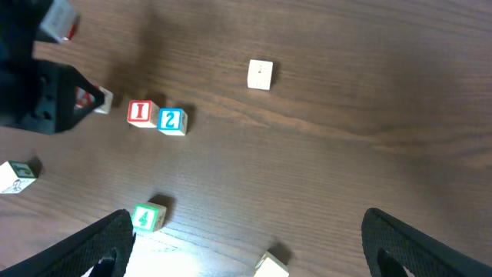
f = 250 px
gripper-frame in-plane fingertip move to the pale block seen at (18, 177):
290 mm left; 107 mm down.
